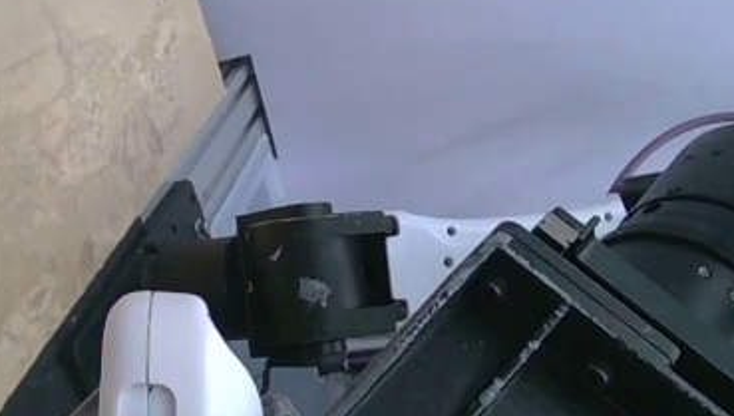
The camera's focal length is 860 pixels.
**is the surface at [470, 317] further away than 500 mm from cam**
Nope.

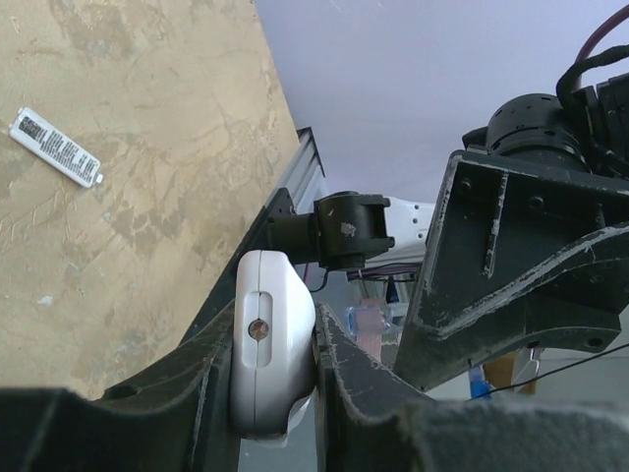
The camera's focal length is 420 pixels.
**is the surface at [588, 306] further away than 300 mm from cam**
Nope.

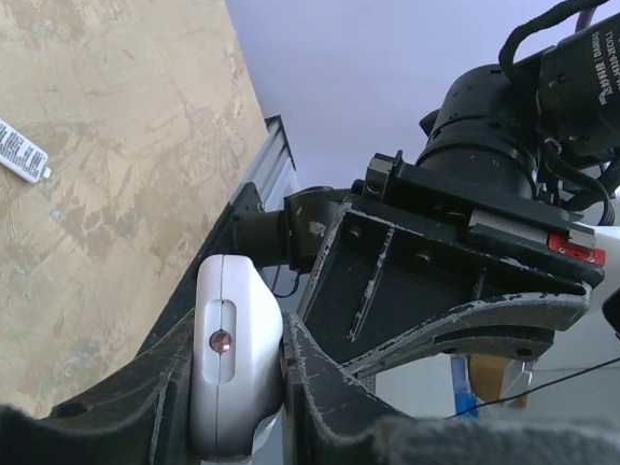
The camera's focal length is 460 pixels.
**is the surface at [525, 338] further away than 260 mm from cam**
Nope.

